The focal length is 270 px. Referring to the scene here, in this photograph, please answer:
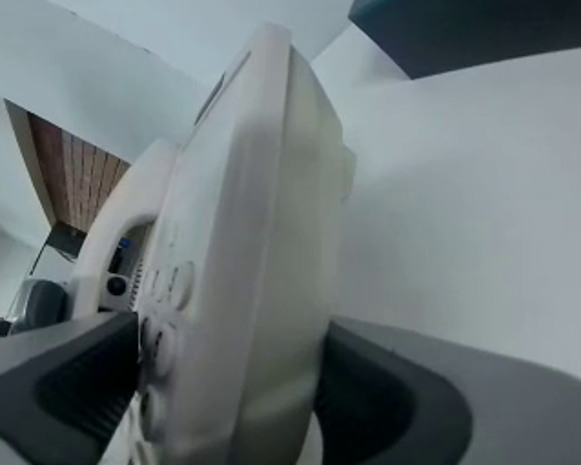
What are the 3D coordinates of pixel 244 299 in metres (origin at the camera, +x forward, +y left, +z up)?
(0.079, 0.012, -0.019)

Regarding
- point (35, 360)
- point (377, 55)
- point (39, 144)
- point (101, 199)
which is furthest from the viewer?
point (101, 199)

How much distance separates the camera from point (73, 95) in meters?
0.414

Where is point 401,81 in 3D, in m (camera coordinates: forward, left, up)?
(0.201, -0.093, 0.113)

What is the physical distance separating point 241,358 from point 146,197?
130mm

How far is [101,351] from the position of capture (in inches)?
3.02

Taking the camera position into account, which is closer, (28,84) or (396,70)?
(396,70)

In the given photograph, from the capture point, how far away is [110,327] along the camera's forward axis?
0.282ft

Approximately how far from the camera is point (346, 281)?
18.9 cm

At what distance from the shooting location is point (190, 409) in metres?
0.071

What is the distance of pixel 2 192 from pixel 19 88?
67.32 inches

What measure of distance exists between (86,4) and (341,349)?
49.9 cm

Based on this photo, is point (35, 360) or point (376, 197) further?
point (376, 197)

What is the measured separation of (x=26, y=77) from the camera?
361 mm

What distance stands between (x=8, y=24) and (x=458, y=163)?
26.88 inches

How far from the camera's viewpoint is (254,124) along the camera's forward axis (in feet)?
0.294

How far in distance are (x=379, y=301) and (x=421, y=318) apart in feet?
0.087

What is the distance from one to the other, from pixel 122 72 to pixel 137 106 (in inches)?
3.42

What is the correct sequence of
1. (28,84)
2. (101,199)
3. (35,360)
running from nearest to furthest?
1. (35,360)
2. (28,84)
3. (101,199)

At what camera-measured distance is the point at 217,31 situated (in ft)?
0.993

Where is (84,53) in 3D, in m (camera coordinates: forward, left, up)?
(0.323, 0.340, 0.304)

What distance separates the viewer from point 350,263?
0.633 feet

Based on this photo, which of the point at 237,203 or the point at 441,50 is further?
the point at 441,50
